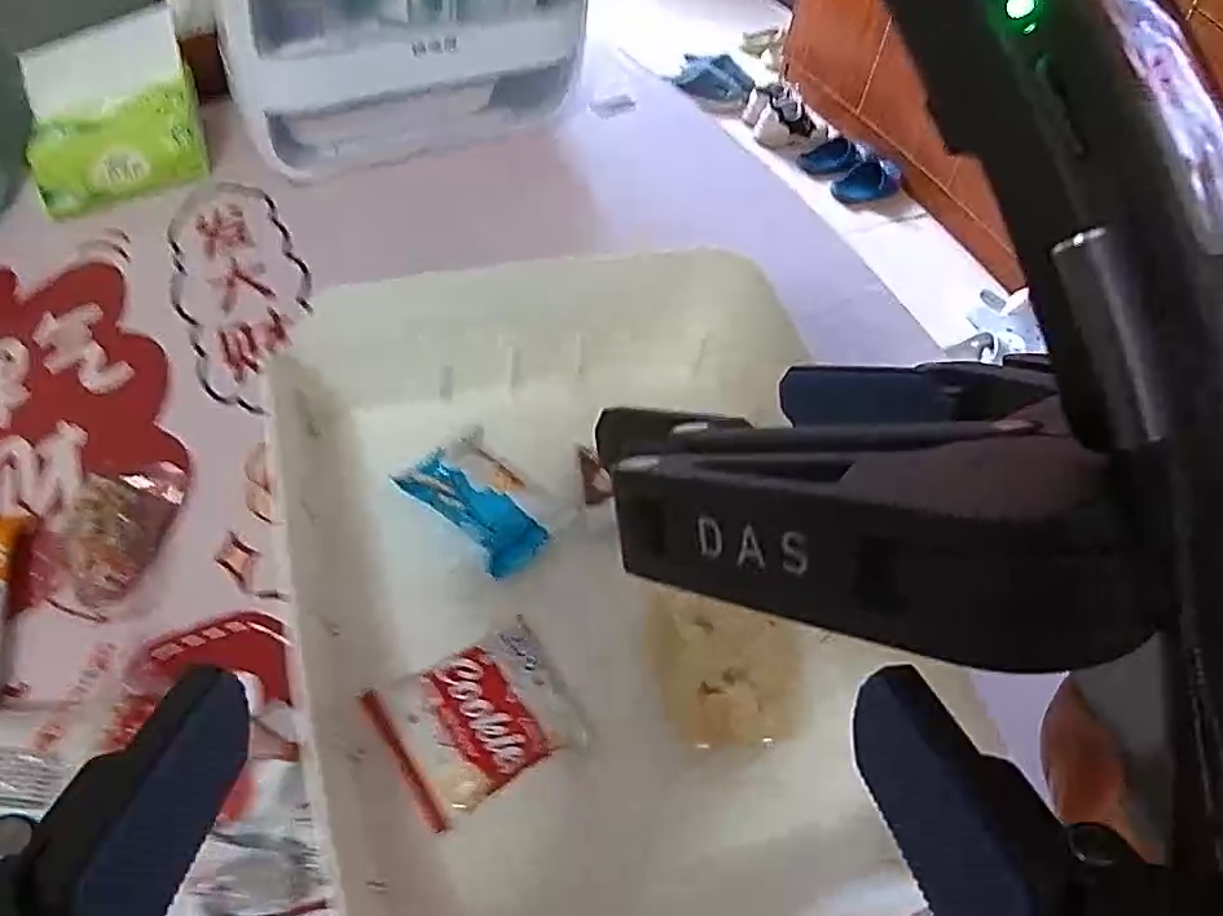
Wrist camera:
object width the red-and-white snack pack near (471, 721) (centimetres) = 7.7
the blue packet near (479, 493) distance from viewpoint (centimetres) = 36.9
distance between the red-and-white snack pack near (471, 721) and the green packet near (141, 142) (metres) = 0.452
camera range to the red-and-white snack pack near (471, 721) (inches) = 12.5
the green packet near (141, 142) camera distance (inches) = 19.0
